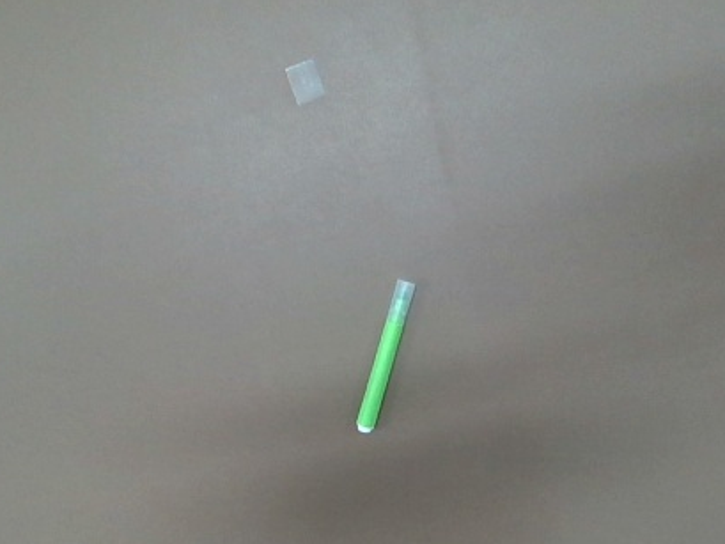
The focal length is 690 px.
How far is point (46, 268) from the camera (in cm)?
57.3
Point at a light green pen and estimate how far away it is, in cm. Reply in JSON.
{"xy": [403, 296], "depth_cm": 56.1}
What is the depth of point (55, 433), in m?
0.60
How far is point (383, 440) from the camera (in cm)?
58.7
